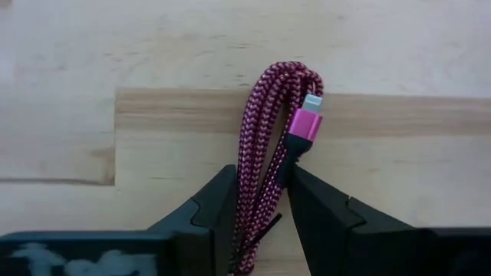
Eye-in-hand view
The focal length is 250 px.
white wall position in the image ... No white wall in view
gripper line to the pink connector near 304,122, vertical (wrist cam) ... 27 millimetres up
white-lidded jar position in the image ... Not visible
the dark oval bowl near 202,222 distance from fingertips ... Not in this picture
